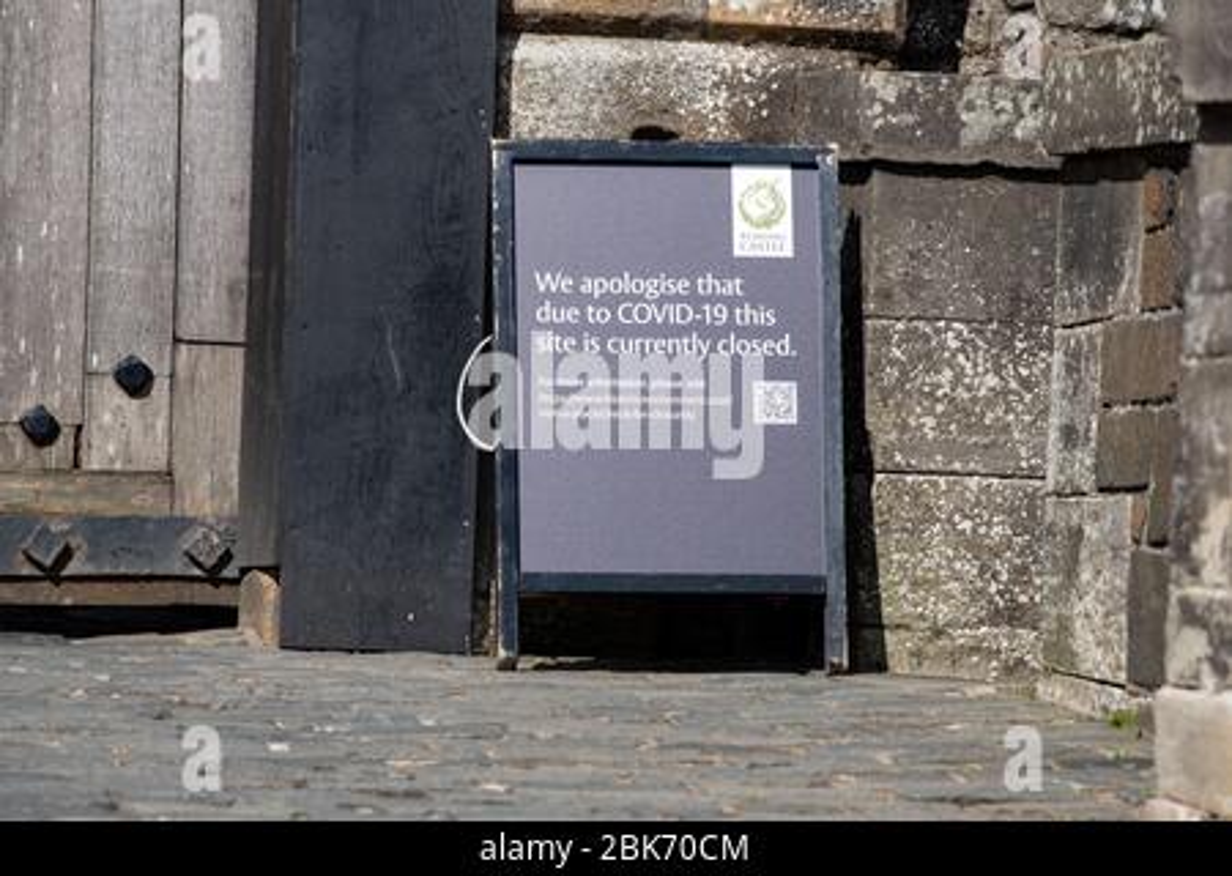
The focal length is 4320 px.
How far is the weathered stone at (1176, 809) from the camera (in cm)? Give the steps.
Endpoints: (1139, 813), (1212, 816)
Actual size ≈ 11.4 cm
Apparent size = √((1212 − 1139)² + (816 − 813)²) = 73 px
Distance = focal length × actual size ÷ apparent size = 4320 × 11.4 ÷ 73 = 674.6 cm
